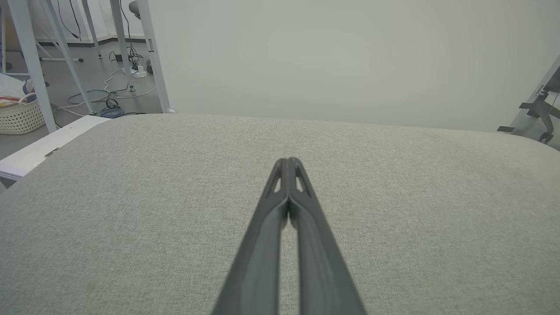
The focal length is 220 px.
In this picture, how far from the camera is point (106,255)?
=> ~7.7 inches
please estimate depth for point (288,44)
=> ~22.9 inches
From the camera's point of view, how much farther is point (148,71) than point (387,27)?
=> ~47.2 inches
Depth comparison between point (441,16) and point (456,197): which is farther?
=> point (441,16)
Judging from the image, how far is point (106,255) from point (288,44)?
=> ~22.9 inches
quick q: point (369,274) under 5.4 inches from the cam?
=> no
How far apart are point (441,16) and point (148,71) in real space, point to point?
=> ~77.5 inches
